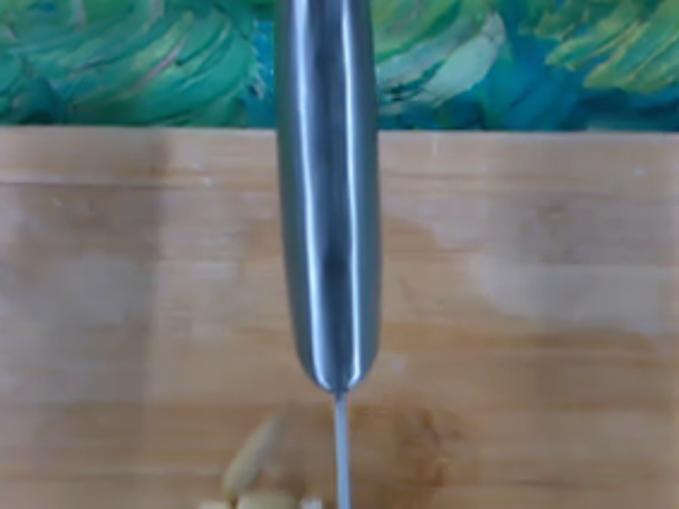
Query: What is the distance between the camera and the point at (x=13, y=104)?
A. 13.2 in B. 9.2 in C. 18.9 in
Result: A. 13.2 in
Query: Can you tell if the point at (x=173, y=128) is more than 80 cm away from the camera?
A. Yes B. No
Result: B. No
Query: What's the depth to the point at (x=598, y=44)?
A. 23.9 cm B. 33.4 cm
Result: B. 33.4 cm
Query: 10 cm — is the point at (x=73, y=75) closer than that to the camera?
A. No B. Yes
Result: A. No
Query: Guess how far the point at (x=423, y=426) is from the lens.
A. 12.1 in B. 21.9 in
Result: A. 12.1 in
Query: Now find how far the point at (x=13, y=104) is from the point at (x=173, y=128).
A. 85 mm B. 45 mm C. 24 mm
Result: B. 45 mm
